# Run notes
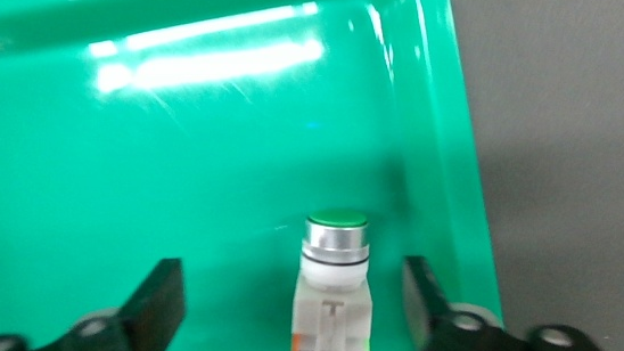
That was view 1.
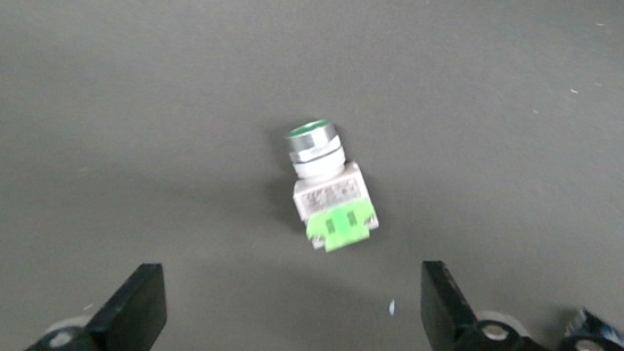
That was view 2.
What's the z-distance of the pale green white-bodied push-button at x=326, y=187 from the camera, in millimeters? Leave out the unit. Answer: 225
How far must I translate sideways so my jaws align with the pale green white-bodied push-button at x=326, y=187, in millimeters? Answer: 12 right
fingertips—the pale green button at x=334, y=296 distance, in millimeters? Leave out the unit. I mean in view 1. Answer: 18
